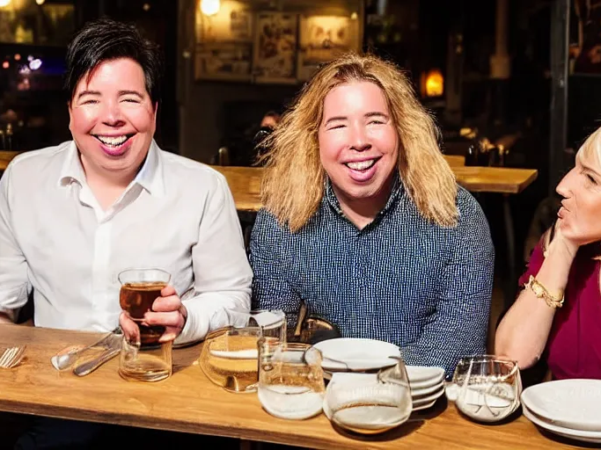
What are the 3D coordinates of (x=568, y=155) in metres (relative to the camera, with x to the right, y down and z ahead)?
(1.54, -0.40, 5.28)

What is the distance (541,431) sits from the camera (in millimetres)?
1443

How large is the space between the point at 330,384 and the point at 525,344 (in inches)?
25.8

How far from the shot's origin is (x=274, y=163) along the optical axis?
2.22 meters

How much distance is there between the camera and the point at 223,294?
6.87ft

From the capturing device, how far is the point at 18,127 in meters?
5.21

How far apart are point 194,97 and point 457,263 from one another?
12.3 feet

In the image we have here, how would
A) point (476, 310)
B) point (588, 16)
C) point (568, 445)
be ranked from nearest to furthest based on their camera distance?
point (568, 445) < point (476, 310) < point (588, 16)

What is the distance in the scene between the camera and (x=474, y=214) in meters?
2.10

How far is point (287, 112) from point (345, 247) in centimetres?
37

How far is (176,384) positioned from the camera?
1.63 m

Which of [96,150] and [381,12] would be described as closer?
[96,150]

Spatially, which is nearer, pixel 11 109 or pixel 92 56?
pixel 92 56

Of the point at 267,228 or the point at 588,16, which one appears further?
the point at 588,16

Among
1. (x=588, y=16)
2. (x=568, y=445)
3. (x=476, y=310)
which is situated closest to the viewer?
(x=568, y=445)

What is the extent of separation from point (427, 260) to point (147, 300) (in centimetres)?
69

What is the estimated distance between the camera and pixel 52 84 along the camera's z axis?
5311 millimetres

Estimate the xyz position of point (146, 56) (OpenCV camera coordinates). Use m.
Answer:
(-0.37, -0.40, 2.16)

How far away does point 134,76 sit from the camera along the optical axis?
7.03ft

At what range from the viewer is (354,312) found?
2122 mm

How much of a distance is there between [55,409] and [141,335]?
21cm

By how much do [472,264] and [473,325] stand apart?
0.44 feet

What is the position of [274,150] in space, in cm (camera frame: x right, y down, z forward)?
(-6, -18, 223)
